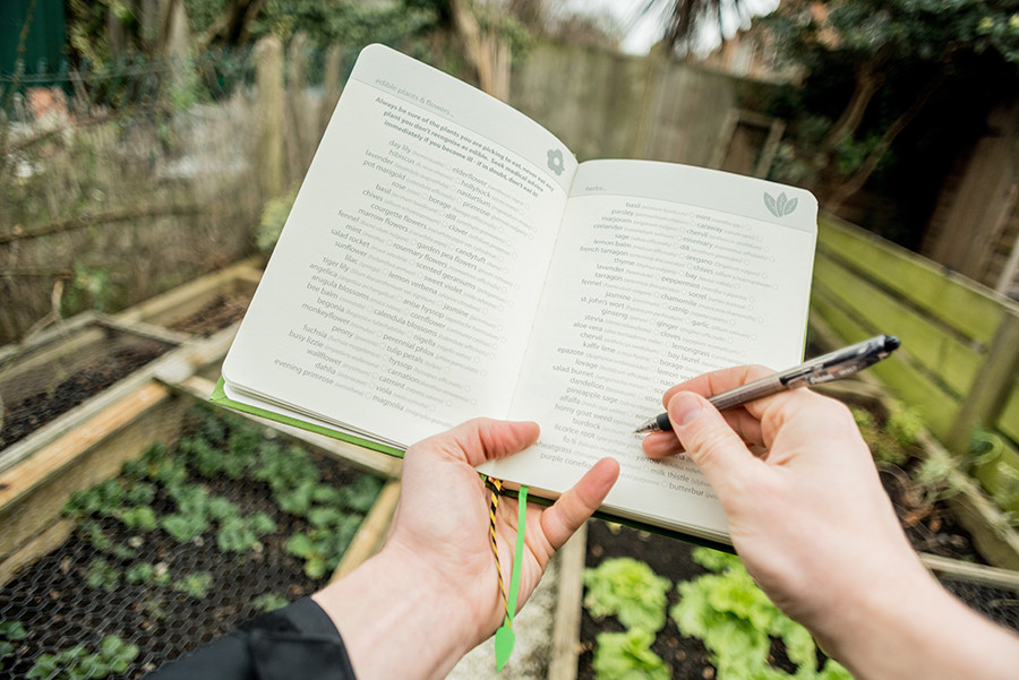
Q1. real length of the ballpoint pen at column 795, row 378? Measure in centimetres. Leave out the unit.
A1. 13.6

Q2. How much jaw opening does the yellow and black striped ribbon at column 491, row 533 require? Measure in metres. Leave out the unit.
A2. 0.004

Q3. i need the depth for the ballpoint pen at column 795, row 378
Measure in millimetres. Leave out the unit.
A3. 301

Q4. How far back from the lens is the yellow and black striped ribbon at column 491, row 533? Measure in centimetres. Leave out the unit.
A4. 34.3

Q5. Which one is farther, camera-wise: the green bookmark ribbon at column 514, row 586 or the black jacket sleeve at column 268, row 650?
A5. green bookmark ribbon

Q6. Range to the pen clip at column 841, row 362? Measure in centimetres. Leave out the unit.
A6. 27.7

